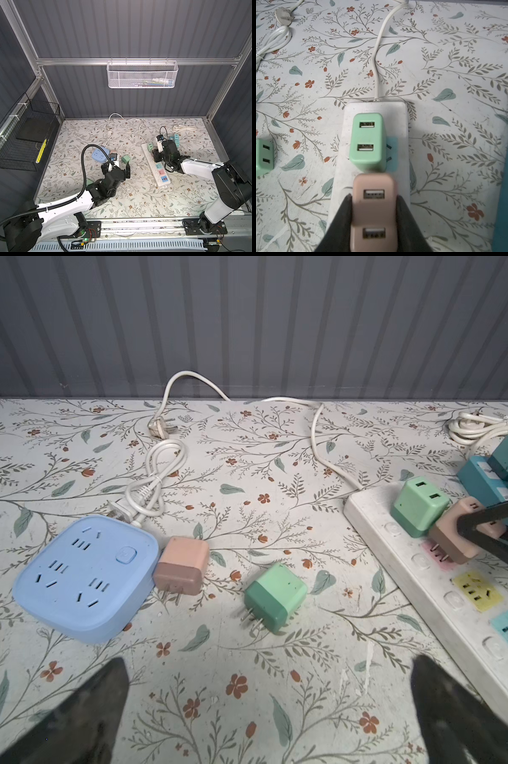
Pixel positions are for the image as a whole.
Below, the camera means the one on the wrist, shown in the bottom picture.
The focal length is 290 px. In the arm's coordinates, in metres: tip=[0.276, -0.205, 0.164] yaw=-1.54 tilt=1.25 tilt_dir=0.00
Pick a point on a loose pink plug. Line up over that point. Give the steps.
Loose pink plug: pixel (180, 564)
Spot straight below the gripper: (248, 748)
Error right in the image ≈ -0.068 m
Error up in the image ≈ 0.123 m
Image right, in the arm's axes = (cos(yaw), sin(yaw)) = (cos(-1.54), sin(-1.54)) = (0.031, -1.000)
Image up, in the arm's axes = (-sin(yaw), cos(yaw)) = (1.000, 0.031)
Move = error right * image right + error up * image up = -0.068 * (0.031, -1.000) + 0.123 * (1.000, 0.031) = (0.121, 0.072) m
Goal = tip + move = (0.276, -0.205) + (0.121, 0.072) = (0.397, -0.133) m
Distance to move = sqrt(0.121^2 + 0.072^2) = 0.141 m
Lined up before moving (within 0.02 m)? 0.141 >= 0.02, so no
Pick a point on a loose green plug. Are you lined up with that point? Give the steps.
Loose green plug: pixel (273, 597)
Spot straight below the gripper: (248, 748)
Error right in the image ≈ 0.018 m
Error up in the image ≈ 0.094 m
Image right, in the arm's axes = (cos(yaw), sin(yaw)) = (cos(-1.54), sin(-1.54)) = (0.031, -1.000)
Image up, in the arm's axes = (-sin(yaw), cos(yaw)) = (1.000, 0.031)
Move = error right * image right + error up * image up = 0.018 * (0.031, -1.000) + 0.094 * (1.000, 0.031) = (0.095, -0.015) m
Goal = tip + move = (0.276, -0.205) + (0.095, -0.015) = (0.371, -0.220) m
Distance to move = sqrt(0.095^2 + (-0.015)^2) = 0.096 m
Lined up (within 0.02 m)? 0.096 >= 0.02, so no
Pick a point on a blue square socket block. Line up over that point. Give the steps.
Blue square socket block: pixel (87, 574)
Spot straight below the gripper: (248, 748)
Error right in the image ≈ -0.144 m
Error up in the image ≈ 0.107 m
Image right, in the arm's axes = (cos(yaw), sin(yaw)) = (cos(-1.54), sin(-1.54)) = (0.031, -1.000)
Image up, in the arm's axes = (-sin(yaw), cos(yaw)) = (1.000, 0.031)
Move = error right * image right + error up * image up = -0.144 * (0.031, -1.000) + 0.107 * (1.000, 0.031) = (0.103, 0.147) m
Goal = tip + move = (0.276, -0.205) + (0.103, 0.147) = (0.379, -0.058) m
Distance to move = sqrt(0.103^2 + 0.147^2) = 0.179 m
Lined up before moving (within 0.02 m)? 0.179 >= 0.02, so no
